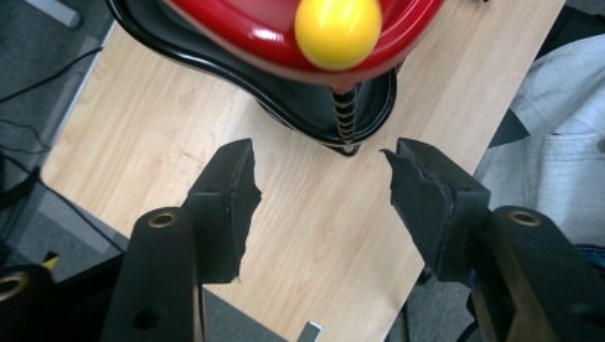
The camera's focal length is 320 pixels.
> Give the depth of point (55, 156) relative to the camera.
20.7 inches
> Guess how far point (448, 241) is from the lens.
3.2 inches
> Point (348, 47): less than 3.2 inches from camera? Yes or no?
no
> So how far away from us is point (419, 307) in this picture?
42.6 inches
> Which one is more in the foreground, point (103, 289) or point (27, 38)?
point (103, 289)
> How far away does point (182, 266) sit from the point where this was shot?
2.4 inches
